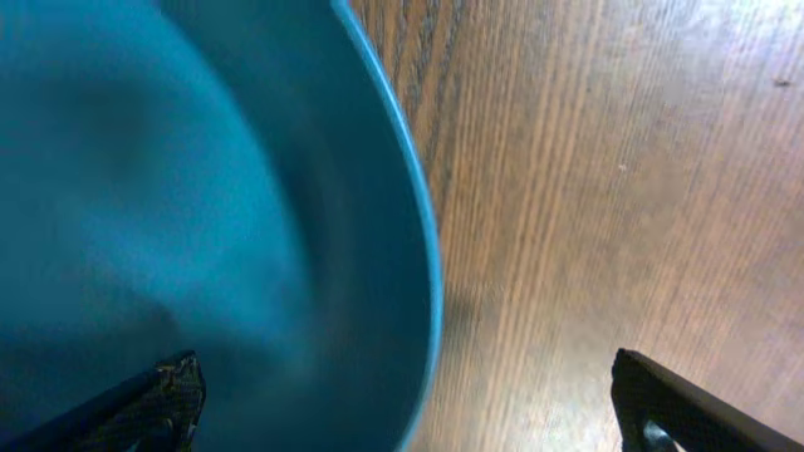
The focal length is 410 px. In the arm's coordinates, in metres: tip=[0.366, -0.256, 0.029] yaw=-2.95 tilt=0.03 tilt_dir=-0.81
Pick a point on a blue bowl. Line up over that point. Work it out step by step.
Blue bowl: at (189, 215)
Going straight down, the gripper lands at: (400, 287)
Offset right in the picture ~ -0.063 m
Offset up in the picture ~ 0.025 m
Picture right, in the arm's axes = (cos(yaw), sin(yaw)) = (cos(-2.95), sin(-2.95)) = (-0.982, -0.190)
Picture up, in the arm's axes = (-sin(yaw), cos(yaw)) = (0.190, -0.982)
Move = offset right * picture right + offset up * picture up = -0.063 * (-0.982, -0.190) + 0.025 * (0.190, -0.982) = (0.067, -0.013) m
Target = tip + move = (0.366, -0.256) + (0.067, -0.013) = (0.433, -0.269) m
Distance to move = sqrt(0.067**2 + (-0.013)**2) = 0.068 m
Lined up before the move (within 0.02 m)? 0.068 >= 0.02, so no
